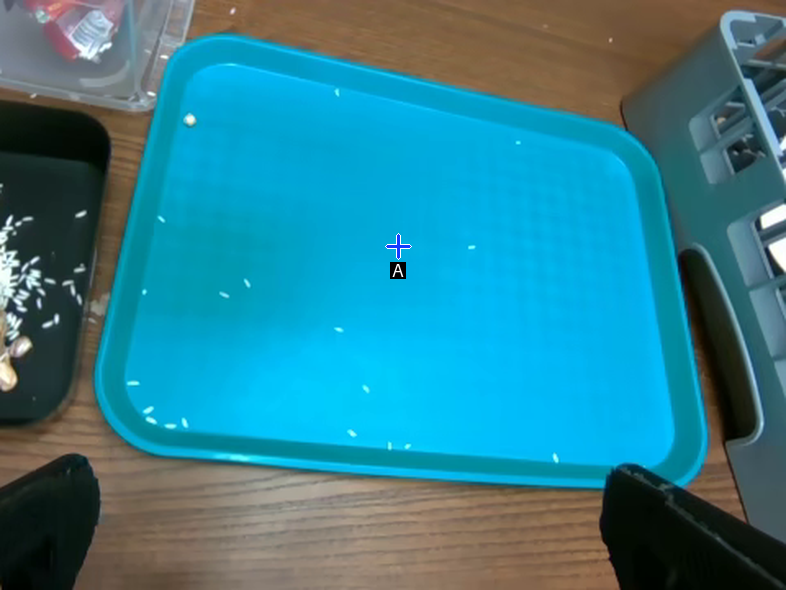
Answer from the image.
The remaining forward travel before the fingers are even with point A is twenty-nine centimetres.
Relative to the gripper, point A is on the right.
